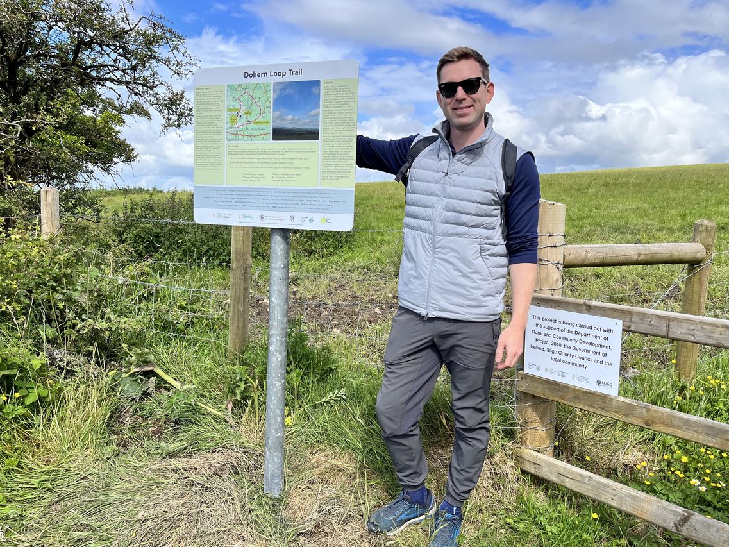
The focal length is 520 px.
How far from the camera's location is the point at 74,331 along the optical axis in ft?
12.8

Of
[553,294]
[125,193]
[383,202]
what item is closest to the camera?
[553,294]

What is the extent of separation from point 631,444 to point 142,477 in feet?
10.9

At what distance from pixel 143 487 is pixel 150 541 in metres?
0.42

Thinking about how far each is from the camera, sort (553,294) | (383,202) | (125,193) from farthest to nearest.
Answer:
1. (383,202)
2. (125,193)
3. (553,294)

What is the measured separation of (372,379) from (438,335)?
4.43 ft

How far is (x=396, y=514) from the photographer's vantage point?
293 cm

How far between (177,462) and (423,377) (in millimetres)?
1718

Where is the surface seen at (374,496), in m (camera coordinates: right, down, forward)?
(0.06, 1.36, 3.20)

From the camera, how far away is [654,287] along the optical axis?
7894 mm

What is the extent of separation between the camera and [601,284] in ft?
26.7

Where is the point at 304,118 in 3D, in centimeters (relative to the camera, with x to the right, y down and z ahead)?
(-32, -83, 280)

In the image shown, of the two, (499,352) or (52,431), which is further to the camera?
(52,431)

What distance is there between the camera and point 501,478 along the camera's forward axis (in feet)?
10.8

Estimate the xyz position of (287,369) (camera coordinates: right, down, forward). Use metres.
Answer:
(-0.58, 0.72, 3.94)

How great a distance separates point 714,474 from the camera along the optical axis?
140 inches

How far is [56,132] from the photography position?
7.92 m

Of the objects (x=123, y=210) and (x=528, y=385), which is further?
(x=123, y=210)

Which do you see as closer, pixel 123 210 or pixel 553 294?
pixel 553 294

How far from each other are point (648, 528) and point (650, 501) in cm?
44

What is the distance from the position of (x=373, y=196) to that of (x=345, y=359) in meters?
18.7

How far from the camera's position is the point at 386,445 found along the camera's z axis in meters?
3.12

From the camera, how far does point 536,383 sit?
3.26 m
